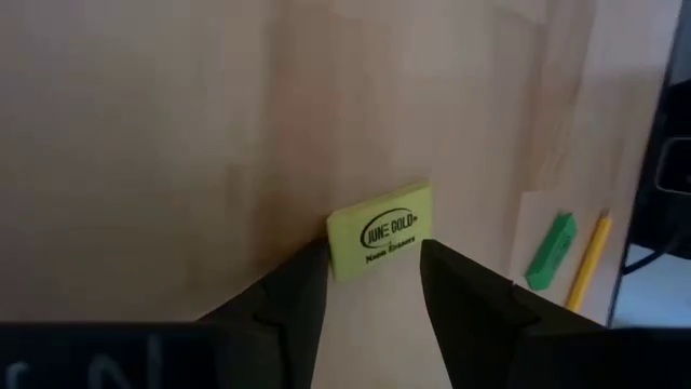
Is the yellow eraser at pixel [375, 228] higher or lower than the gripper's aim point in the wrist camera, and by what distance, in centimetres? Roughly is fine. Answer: up 1
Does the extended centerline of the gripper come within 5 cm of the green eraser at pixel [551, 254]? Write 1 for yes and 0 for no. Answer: 0
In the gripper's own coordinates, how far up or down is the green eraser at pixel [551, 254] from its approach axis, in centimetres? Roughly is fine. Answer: down 4
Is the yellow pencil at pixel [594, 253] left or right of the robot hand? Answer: right
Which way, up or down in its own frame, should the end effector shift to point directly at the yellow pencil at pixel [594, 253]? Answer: down
